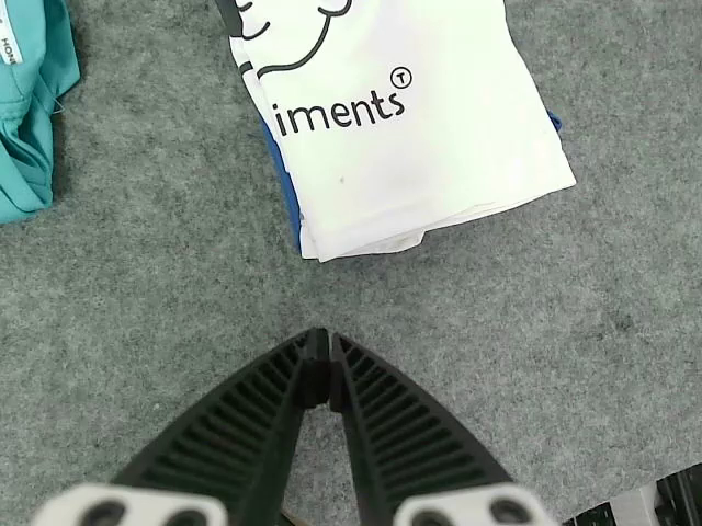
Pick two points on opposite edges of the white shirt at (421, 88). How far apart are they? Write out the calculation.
Actual span ≈ 14.3 cm
Endpoints: (268, 139), (520, 56)
Span in pixels = √((520 - 268)² + (139 - 56)²) = 265 px
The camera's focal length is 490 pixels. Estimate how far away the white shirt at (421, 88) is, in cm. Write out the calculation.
Depth = focal length · actual span / span in pixels = 490 · 14.3 / 265 = 26.4 cm
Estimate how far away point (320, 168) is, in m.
0.247
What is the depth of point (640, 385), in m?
0.318
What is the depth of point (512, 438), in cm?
29.8
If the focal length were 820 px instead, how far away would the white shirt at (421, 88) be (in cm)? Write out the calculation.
Depth = focal length · actual span / span in pixels = 820 · 14.3 / 265 = 44.2 cm
